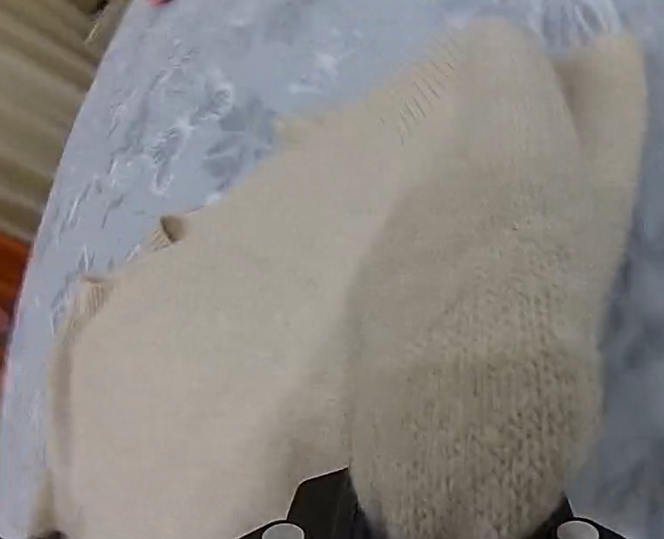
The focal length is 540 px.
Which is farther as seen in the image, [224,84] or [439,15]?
[224,84]

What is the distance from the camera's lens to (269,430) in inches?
10.23

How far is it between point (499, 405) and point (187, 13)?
2.893 feet

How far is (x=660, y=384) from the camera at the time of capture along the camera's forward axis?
0.158 meters

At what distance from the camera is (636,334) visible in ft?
0.562

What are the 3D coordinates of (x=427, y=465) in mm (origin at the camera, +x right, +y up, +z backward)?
(15, -33, -86)

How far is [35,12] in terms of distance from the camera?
179.8 cm

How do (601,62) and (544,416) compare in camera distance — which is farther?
(601,62)

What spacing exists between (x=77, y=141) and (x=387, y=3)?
2.631ft

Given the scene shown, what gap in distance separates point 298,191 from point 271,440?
0.475 feet

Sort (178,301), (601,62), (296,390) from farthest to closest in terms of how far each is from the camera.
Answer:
(178,301), (296,390), (601,62)

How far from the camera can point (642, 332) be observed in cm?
17.0

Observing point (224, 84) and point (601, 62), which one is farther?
point (224, 84)

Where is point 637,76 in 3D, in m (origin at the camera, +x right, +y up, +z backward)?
(0.122, 0.083, -0.189)

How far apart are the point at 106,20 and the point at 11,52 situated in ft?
1.351

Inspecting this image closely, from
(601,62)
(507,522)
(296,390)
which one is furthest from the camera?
(296,390)

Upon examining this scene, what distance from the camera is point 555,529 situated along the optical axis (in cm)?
7.4

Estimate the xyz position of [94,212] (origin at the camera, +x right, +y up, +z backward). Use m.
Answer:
(-0.318, 0.078, -0.671)

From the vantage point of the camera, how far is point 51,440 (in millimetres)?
433

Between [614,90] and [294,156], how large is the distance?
0.200 meters

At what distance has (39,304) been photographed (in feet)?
2.354

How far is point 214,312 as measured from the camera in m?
0.332

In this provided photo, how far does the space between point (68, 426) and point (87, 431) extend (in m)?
0.044
